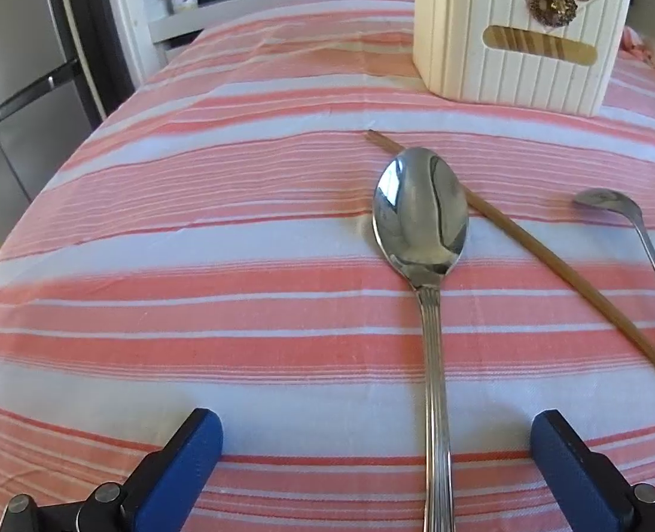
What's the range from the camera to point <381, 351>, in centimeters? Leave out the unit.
12.4

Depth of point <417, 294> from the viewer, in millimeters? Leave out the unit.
137

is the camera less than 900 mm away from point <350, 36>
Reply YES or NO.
YES

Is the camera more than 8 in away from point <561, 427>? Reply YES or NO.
NO

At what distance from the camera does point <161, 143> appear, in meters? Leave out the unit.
0.256

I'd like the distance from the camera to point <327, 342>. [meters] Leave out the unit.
0.129

